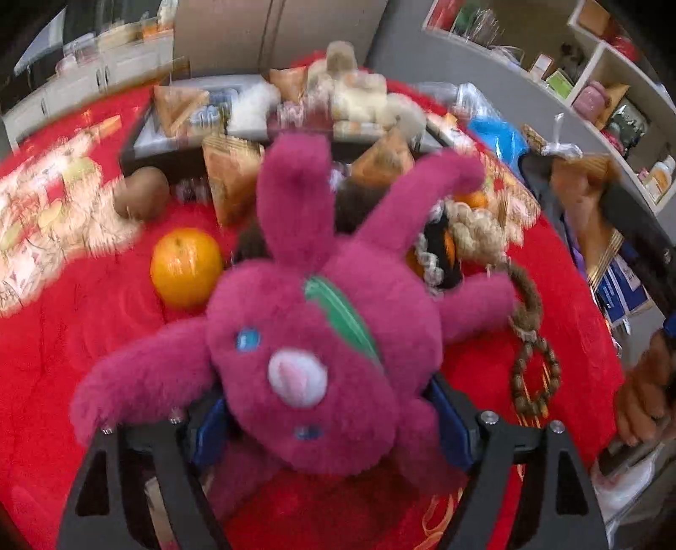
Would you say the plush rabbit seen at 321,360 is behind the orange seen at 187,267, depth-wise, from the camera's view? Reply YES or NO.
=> NO
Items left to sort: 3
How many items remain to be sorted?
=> There are 3 items left to sort.
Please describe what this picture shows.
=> A black gripper holds a pink plush rabbit above a red-covered table on which fruit, beaded items, small packets and a tray of assorted objects are laid out.
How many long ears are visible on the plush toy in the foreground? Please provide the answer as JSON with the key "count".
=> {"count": 2}
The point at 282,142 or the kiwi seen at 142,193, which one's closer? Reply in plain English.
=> From the camera's viewpoint, the closer of the kiwi seen at 142,193 and the point at 282,142 is the point at 282,142.
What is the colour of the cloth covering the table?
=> Bright red
